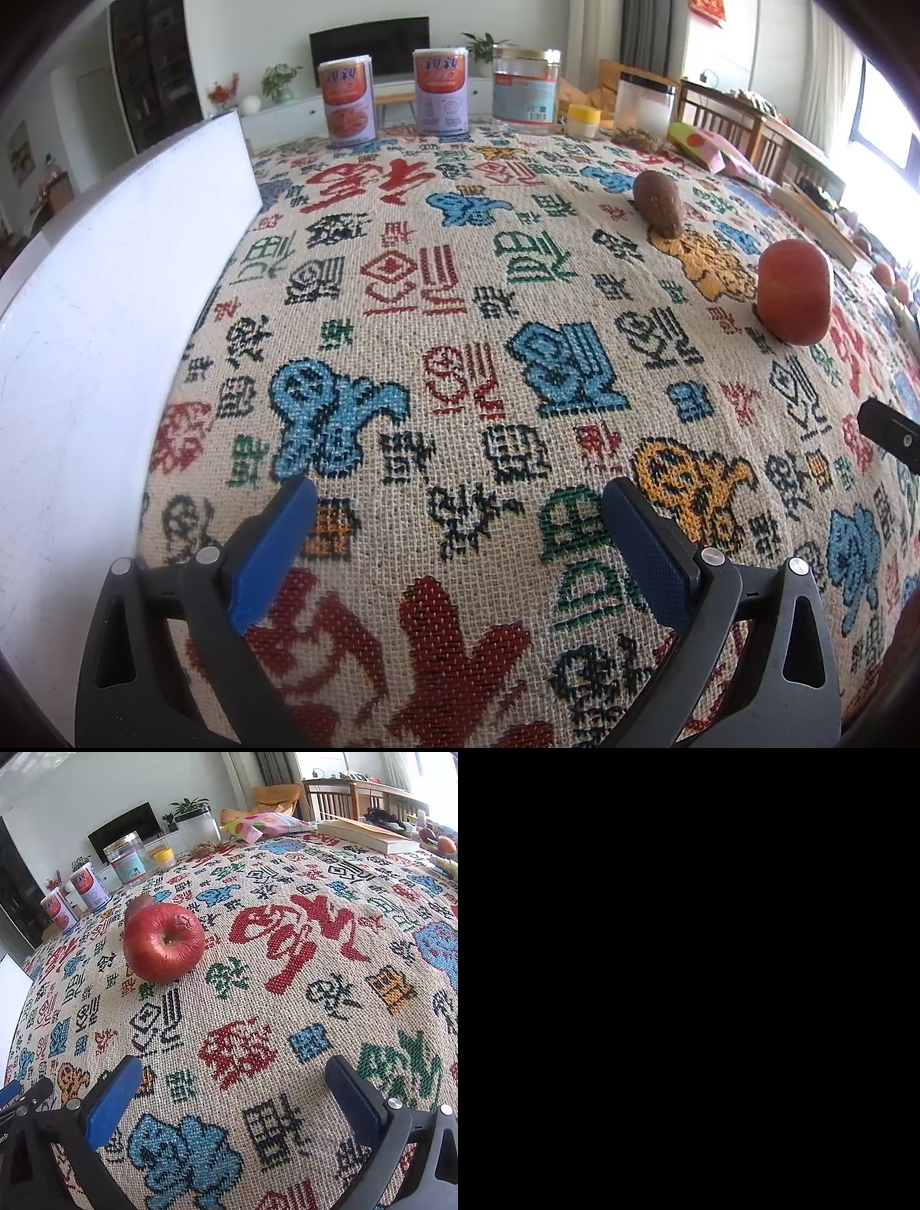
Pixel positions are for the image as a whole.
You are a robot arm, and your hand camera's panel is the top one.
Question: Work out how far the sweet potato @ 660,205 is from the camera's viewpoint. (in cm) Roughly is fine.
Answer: approx. 20 cm

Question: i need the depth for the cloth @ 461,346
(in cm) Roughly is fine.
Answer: approx. 15 cm

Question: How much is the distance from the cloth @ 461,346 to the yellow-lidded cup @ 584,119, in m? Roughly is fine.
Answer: approx. 0.43 m

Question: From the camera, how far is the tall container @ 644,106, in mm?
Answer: approx. 331 mm

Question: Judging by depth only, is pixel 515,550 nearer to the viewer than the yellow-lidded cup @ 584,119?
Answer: yes

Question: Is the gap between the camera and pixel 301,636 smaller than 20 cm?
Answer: yes

